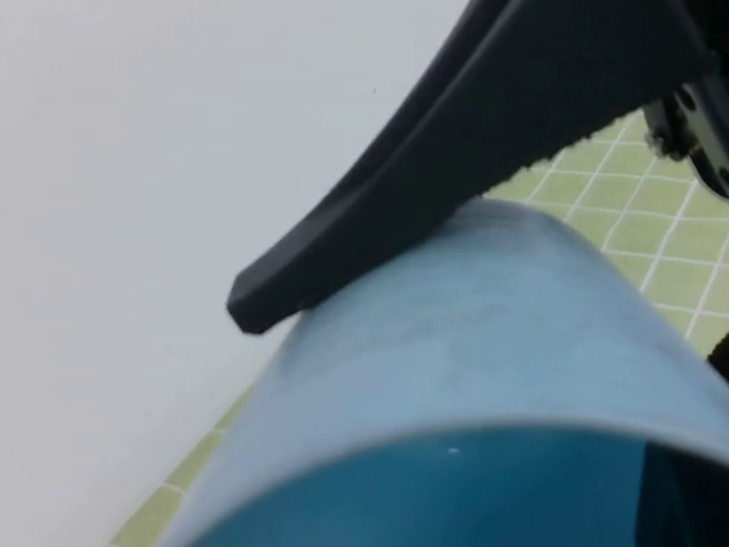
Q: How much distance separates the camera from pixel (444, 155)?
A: 11.3 cm
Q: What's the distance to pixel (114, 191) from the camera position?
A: 53.6 cm
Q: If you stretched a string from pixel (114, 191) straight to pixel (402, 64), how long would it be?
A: 28.6 cm
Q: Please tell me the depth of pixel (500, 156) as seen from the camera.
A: 11.3 cm
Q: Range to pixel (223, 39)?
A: 57.9 cm
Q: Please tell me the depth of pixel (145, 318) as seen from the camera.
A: 56.8 cm
